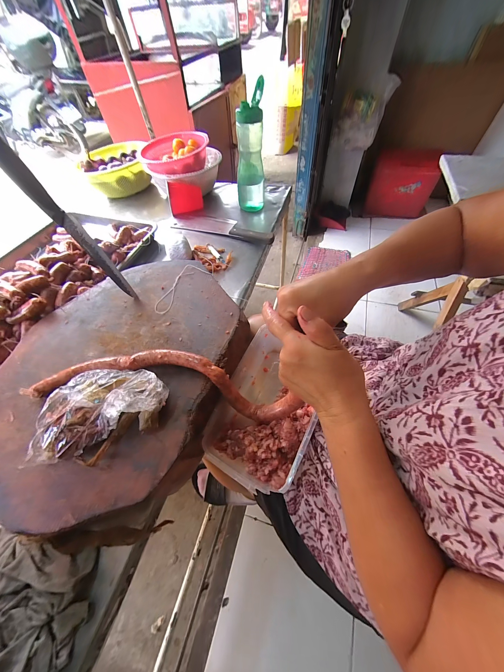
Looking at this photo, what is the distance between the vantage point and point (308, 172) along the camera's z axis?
4.922 feet

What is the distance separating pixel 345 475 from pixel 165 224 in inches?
32.73

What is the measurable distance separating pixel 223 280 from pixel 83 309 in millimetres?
317

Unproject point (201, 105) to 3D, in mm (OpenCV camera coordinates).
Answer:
(-284, -1285, 1269)

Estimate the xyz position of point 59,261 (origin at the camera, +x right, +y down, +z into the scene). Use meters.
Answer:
(-0.448, -0.173, 0.528)

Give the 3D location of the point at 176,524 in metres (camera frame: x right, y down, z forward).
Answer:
(-0.295, 0.742, 0.893)

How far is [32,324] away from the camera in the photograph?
0.447 meters

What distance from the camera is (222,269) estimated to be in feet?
2.022

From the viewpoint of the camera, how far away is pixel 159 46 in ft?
5.155

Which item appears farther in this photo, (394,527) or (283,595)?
(283,595)

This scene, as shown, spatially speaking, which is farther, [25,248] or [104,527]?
[25,248]

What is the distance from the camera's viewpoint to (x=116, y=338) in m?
0.401

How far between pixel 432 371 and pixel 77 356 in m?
0.502

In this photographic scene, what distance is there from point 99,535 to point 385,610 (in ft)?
1.126

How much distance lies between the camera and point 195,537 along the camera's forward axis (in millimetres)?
868

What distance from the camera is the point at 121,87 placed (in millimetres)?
1236

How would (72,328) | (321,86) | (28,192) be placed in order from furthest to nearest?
(321,86) > (72,328) > (28,192)

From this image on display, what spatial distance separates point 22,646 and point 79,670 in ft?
0.233

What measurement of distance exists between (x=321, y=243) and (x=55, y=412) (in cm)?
176.6

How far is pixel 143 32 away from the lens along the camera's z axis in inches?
60.03

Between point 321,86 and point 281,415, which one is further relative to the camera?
point 321,86

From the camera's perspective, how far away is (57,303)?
0.475m

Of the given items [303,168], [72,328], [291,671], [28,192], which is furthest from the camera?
[303,168]
